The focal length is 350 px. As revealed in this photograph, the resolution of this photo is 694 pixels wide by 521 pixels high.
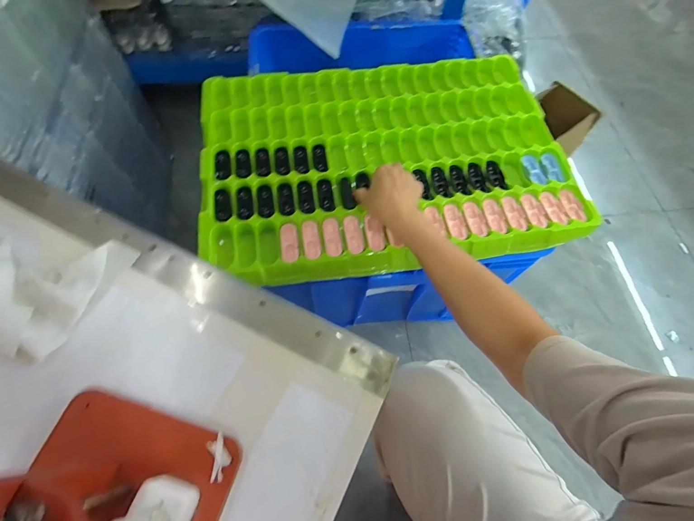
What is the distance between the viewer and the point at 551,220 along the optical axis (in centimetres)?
52.4

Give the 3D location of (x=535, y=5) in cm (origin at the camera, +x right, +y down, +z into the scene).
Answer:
(74.3, -100.3, 136.3)

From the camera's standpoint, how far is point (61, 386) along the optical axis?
0.278m

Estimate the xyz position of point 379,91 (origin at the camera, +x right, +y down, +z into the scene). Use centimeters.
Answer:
(6.2, -32.1, 65.7)

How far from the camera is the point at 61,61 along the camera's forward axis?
0.577 m

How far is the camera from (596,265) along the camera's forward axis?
904 millimetres

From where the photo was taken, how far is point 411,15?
31.91 inches

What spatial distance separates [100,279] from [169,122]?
0.879 metres

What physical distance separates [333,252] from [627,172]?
1092 millimetres

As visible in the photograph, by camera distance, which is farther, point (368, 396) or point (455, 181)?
point (455, 181)

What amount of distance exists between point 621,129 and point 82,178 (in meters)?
1.493

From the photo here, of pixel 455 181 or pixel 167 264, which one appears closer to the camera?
pixel 167 264

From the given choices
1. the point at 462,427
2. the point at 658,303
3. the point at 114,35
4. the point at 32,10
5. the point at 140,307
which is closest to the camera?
the point at 140,307

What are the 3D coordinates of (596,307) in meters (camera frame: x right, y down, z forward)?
(0.615, 0.115, 0.853)

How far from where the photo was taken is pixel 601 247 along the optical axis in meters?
0.969

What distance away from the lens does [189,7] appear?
2.425 ft

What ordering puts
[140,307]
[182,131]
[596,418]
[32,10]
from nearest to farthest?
[596,418]
[140,307]
[32,10]
[182,131]

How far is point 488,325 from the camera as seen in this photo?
0.379m

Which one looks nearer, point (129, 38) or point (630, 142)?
point (129, 38)

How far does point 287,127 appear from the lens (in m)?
0.618

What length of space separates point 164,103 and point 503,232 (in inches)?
39.26

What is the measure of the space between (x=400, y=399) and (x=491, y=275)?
179 millimetres

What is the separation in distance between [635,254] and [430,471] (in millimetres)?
934
